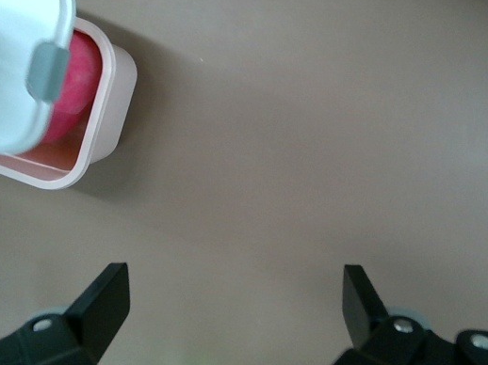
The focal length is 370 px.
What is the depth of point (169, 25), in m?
0.57
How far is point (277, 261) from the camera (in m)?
0.61
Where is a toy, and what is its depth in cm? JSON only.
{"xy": [73, 88], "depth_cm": 44.8}
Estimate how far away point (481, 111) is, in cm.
54.5
